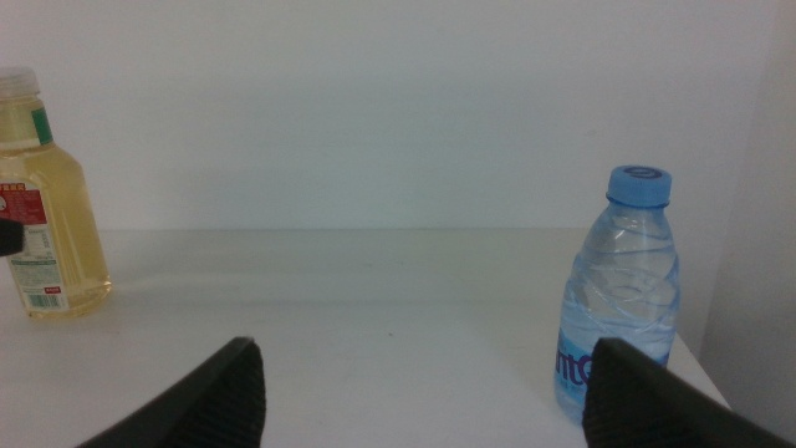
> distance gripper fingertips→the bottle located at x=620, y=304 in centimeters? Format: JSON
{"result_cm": 23.2}
